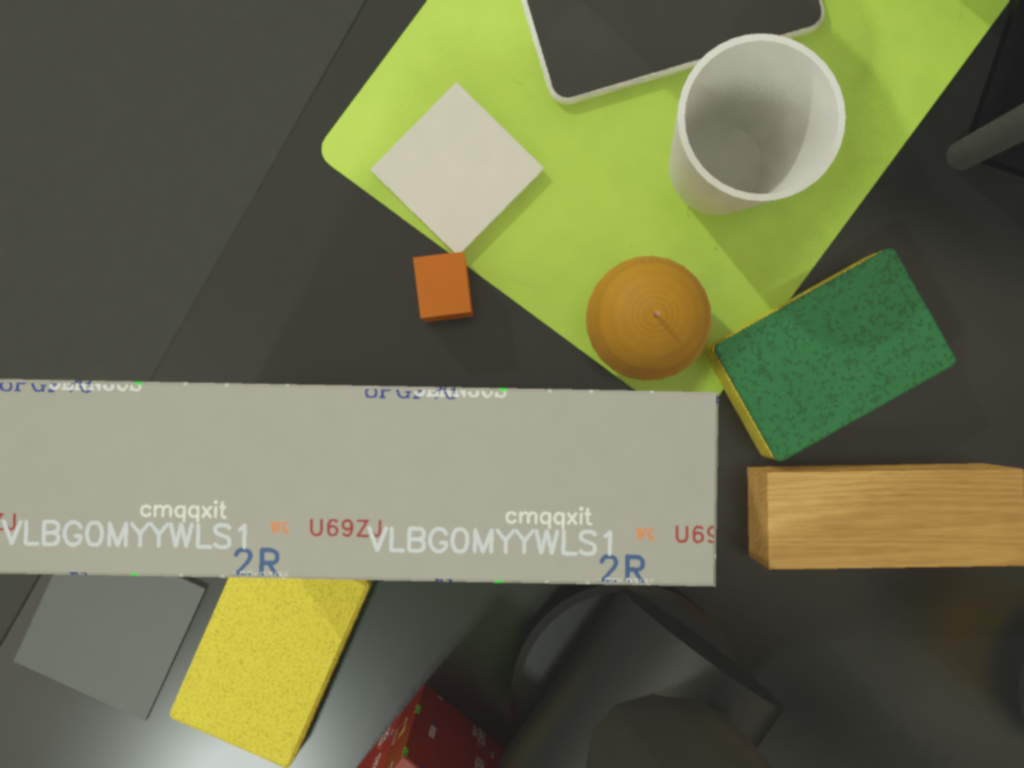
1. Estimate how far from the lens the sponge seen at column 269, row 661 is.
Approximately 0.591 m.
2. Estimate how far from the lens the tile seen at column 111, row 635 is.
Approximately 0.610 m.
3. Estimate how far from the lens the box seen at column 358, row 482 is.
Approximately 0.306 m.
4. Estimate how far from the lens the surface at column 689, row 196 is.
Approximately 0.586 m.
